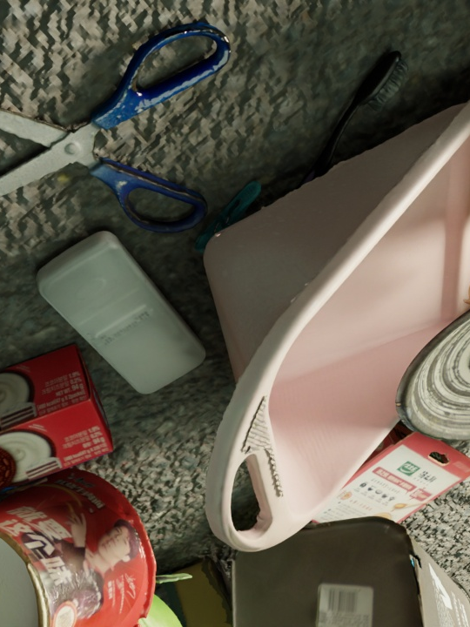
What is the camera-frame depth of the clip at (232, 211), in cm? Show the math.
Edge pixels: (260, 184), (197, 250)
Real span across the line of sight: about 5.5 cm
Apparent span = sqrt((260 - 197)^2 + (250 - 184)^2) = 91 px
Focal length: about 800 px
Depth = focal length * real span / apparent span = 800 * 5.5 / 91 = 48.4 cm
